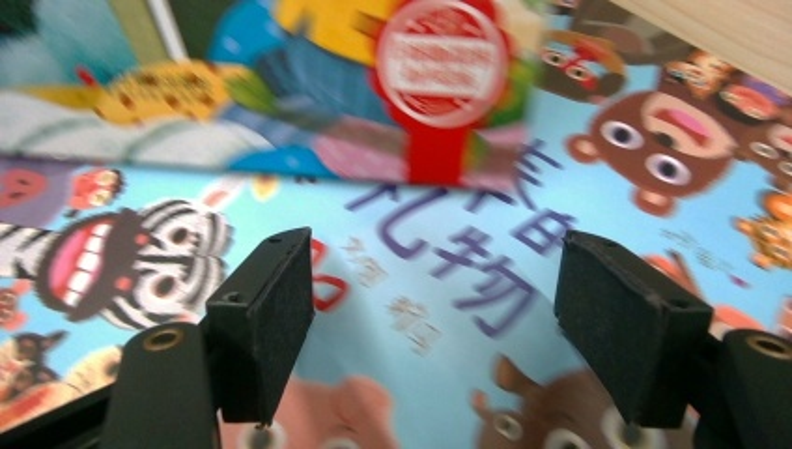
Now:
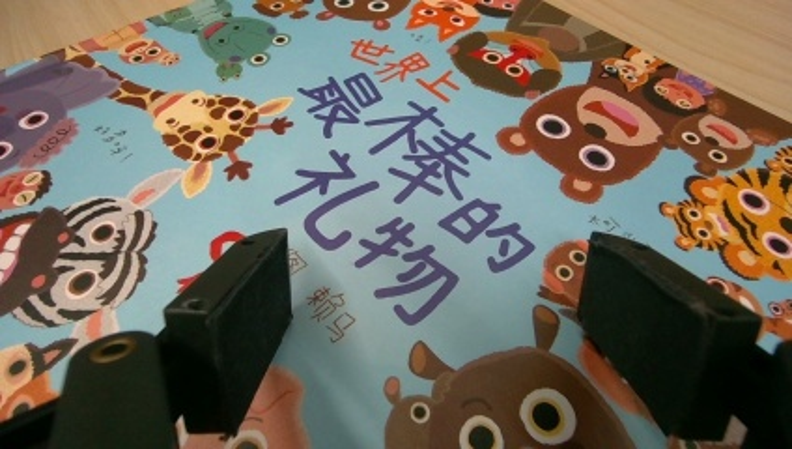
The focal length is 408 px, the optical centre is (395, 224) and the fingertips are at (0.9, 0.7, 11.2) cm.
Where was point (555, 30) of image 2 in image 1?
[619, 31]
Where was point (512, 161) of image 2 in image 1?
[582, 171]
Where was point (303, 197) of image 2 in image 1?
[374, 202]
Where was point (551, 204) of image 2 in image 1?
[624, 217]
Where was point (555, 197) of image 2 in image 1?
[628, 209]
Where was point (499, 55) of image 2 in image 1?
[561, 55]
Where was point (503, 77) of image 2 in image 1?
[566, 80]
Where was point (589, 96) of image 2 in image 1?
[656, 102]
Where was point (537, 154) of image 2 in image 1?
[606, 163]
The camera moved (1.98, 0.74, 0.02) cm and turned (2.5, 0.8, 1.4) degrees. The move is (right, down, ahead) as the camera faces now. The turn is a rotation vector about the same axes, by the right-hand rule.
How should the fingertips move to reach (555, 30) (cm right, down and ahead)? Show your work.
In image 1: (619, 31)
Lens distortion: small
With the camera's turn undone = (619, 31) rotated by (-2.5, -0.8, -1.4) degrees = (603, 49)
Disparity in x = 603 - 555 = 48 px
Pixels from centre = 603 - 395 = 208 px
Depth = (focal length * move right - pixels from centre * move ahead) / disparity = (408 * 1.98 - 208 * 0.02) / 48 = (807.84 - 4.16) / 48 = 803.68 / 48 = 16.7 cm
Right of the camera = (x - centre x) * depth / focal length = (555 - 395) * 16.7 / 408 = 6.5 cm
Down from the camera = (y - centre y) * depth / focal length = (30 - 224) * 16.7 / 408 = -7.9 cm
Offset = (right, down, depth) - fingertips = (6.5, -7.9, 16.7) - (0.9, 0.7, 11.2) = (5.6, -8.6, 5.5) cm
Would the fingertips close on that exact spot? no
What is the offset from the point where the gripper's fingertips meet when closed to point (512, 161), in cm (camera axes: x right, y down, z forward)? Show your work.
In image 1: (582, 171)
Lens distortion: small
With the camera's turn undone = (582, 171) rotated by (-2.5, -0.8, -1.4) degrees = (573, 185)
Disparity in x = 573 - 512 = 61 px
Pixels from centre = 573 - 395 = 178 px
Depth = (focal length * move right - pixels from centre * move ahead) / disparity = (408 * 1.98 - 178 * 0.02) / 61 = (807.84 - 3.56) / 61 = 804.28 / 61 = 13.2 cm
Right of the camera = (x - centre x) * depth / focal length = (512 - 395) * 13.2 / 408 = 3.8 cm
Down from the camera = (y - centre y) * depth / focal length = (161 - 224) * 13.2 / 408 = -2.0 cm
Offset = (right, down, depth) - fingertips = (3.8, -2.0, 13.2) - (0.9, 0.7, 11.2) = (2.9, -2.7, 2.0) cm
Would the fingertips close on that exact spot? no
